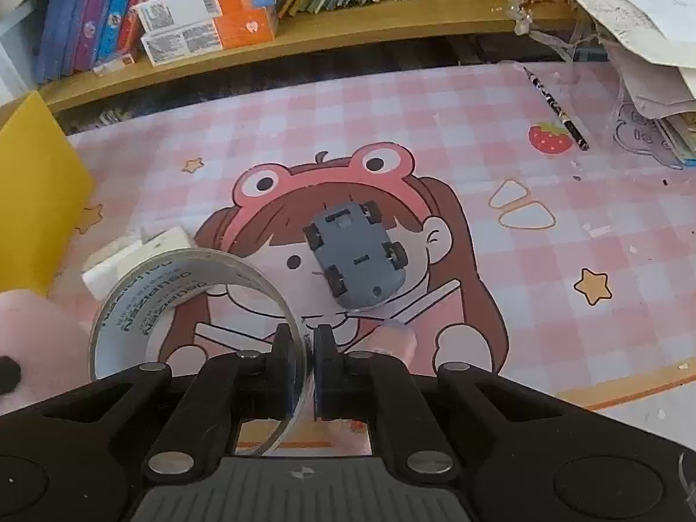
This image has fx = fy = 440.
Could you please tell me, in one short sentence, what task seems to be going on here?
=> The gripper seems to be picking up or moving a roll of tape.
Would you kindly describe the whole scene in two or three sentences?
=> A black gripper is over a table covered in a pink and white checked cloth printed with a cartoon girl, with a ring-shaped roll of tape at its jaws. An upside-down grey toy car lies on the cartoon face, with pale blocks and a yellow object to the left. Books and orange and white boxes sit on a shelf at the back, and a patterned pencil and a pile of papers are at the upper right.
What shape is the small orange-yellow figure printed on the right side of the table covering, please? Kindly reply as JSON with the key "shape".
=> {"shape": "star"}
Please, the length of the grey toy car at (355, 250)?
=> I'd say 60 mm.
